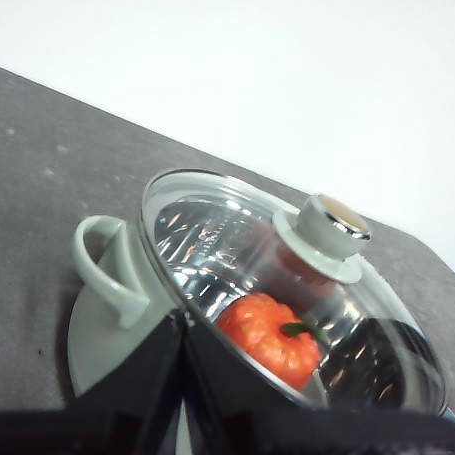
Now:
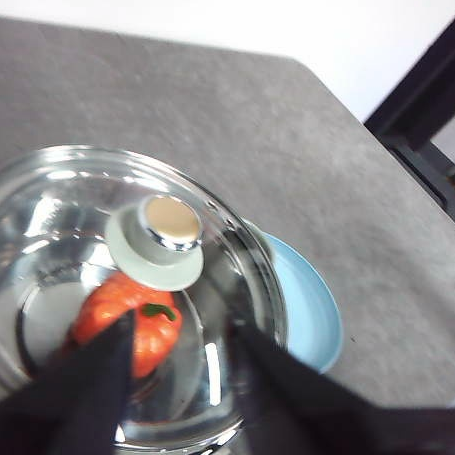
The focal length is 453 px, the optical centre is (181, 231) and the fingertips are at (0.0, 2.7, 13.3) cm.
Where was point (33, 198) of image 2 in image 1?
[201, 212]
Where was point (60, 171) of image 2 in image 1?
[227, 198]
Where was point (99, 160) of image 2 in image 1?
[259, 200]
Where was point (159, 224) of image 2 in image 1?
[333, 212]
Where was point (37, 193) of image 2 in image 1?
[207, 209]
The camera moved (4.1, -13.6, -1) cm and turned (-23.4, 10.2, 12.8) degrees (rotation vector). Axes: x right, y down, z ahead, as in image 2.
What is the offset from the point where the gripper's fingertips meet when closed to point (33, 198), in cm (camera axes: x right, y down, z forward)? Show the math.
Match in image 1: (201, 212)
Lens distortion: small
Without the rotation = (201, 212) rotated by (23.4, -10.2, -12.8) degrees = (89, 17)
Parallax in y = 17 − 198 = -181 px
Pixels from centre = 17 − 231 = -214 px
Depth = (focal length × move down − pixels from centre × move ahead) / parallax = (453 × (-13.6) − (-214) × (-1)) / (-181) = (-6160.8 − 214) / (-181) = -6374.8 / (-181) = 35.2 cm
Right of the camera = (x − centre x) × depth / focal length = (33 − 181) × 35.2 / 453 = -11.5 cm
Down from the camera = (y − centre y) × depth / focal length = (198 − 231) × 35.2 / 453 = -2.6 cm
Offset = (right, down, depth) − fingertips = (-11.5, -2.6, 35.2) − (0.0, 2.7, 13.3) = (-11.5, -5.3, 21.9) cm
Between the fingers? no
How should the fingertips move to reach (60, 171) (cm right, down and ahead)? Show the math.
Match in image 1: (227, 198)
Lens distortion: small
Without the rotation = (227, 198) rotated by (23.4, -10.2, -12.8) degrees = (114, -6)
Parallax in y = -6 − 171 = -177 px
Pixels from centre = -6 − 231 = -237 px
Depth = (focal length × move down − pixels from centre × move ahead) / parallax = (453 × (-13.6) − (-237) × (-1)) / (-177) = (-6160.8 − 237) / (-177) = -6397.8 / (-177) = 36.1 cm
Right of the camera = (x − centre x) × depth / focal length = (60 − 181) × 36.1 / 453 = -9.6 cm
Down from the camera = (y − centre y) × depth / focal length = (171 − 231) × 36.1 / 453 = -4.8 cm
Offset = (right, down, depth) − fingertips = (-9.6, -4.8, 36.1) − (0.0, 2.7, 13.3) = (-9.6, -7.5, 22.8) cm
Between the fingers? no
